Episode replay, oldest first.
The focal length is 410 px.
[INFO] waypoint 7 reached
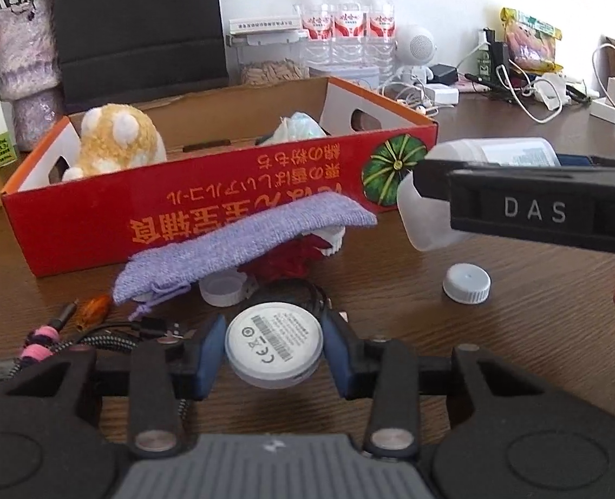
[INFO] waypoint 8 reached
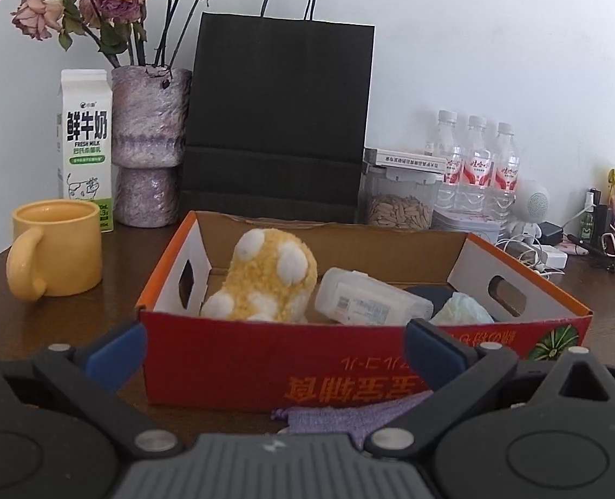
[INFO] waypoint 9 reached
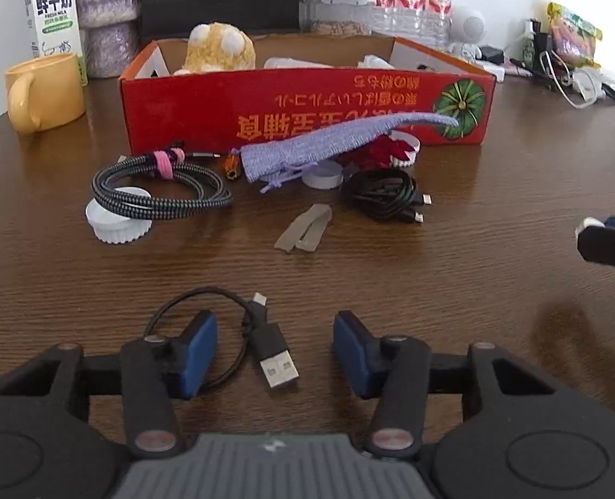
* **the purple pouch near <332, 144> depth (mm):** 246
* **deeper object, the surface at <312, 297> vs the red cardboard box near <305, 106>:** red cardboard box near <305, 106>
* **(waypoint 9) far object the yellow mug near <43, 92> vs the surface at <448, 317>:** yellow mug near <43, 92>
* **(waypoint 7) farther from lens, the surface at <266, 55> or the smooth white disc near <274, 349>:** surface at <266, 55>
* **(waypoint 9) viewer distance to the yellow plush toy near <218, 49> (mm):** 305
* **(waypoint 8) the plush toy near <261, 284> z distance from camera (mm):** 262
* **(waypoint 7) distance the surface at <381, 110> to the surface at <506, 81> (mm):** 563
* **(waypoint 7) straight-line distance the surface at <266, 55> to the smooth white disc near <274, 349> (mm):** 562
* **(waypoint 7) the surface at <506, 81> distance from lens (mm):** 742
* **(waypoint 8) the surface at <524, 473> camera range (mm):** 49
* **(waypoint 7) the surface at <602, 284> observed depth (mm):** 236
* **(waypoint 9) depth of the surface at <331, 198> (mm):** 270
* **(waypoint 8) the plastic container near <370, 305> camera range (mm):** 316
